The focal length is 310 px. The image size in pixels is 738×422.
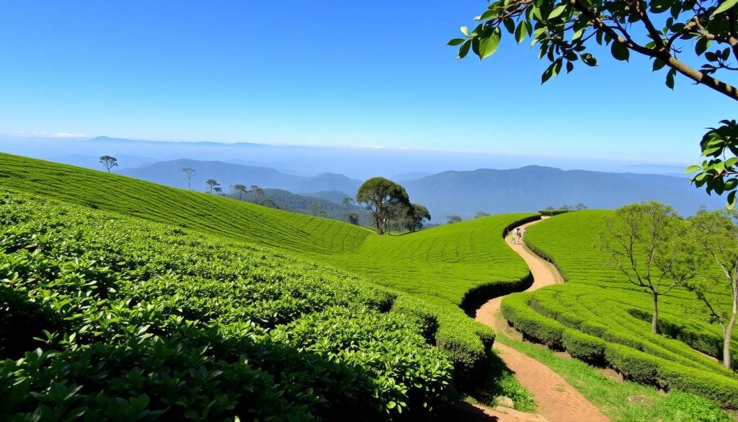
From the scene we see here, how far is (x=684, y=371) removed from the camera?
11.6 metres

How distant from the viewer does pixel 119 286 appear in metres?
5.86

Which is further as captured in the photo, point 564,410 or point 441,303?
point 441,303

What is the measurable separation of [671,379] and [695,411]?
3.34 metres

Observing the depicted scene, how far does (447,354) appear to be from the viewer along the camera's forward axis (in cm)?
909

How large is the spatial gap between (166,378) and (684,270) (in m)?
23.1

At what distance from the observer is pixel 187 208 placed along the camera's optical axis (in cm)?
3184

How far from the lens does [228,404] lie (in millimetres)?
2717

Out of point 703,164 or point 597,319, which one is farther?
point 597,319

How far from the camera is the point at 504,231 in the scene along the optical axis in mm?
44781

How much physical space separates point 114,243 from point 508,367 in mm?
14027

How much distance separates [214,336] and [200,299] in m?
2.51

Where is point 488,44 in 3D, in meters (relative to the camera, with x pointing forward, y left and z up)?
(2.43, -0.92, 1.29)

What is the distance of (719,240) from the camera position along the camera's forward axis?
15.4 m

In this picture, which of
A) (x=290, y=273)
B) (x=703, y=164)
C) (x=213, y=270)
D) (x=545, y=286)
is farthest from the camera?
(x=545, y=286)

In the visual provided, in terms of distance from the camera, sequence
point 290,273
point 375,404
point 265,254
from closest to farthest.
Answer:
1. point 375,404
2. point 290,273
3. point 265,254

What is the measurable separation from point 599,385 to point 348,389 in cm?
1300

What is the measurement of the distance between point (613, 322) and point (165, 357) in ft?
70.9

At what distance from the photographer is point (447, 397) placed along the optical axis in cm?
765

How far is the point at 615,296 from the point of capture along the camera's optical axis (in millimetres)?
22500

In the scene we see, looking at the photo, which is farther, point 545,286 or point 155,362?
point 545,286

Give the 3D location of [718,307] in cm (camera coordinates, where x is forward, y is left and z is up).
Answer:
(1616, -1801, -497)

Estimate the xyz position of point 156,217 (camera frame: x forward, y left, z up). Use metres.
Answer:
(24.95, 16.87, -0.52)
